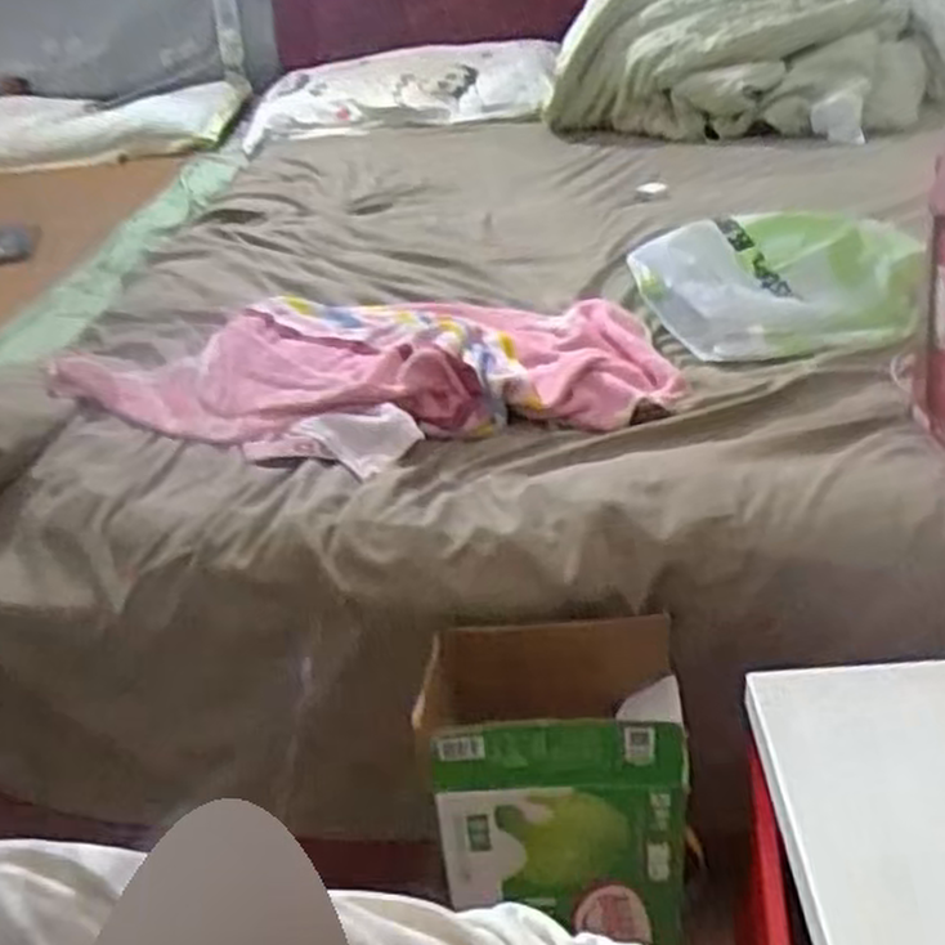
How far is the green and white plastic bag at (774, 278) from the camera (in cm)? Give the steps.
Edge pixels: (639, 294), (924, 263)
True span ≈ 32.4 cm
Apparent span = sqrt((924 - 639)^2 + (294 - 263)^2) = 287 px
Focal length ≈ 1000 px
Distance = focal length * true span / apparent span = 1000 * 32.4 / 287 = 112.9 cm
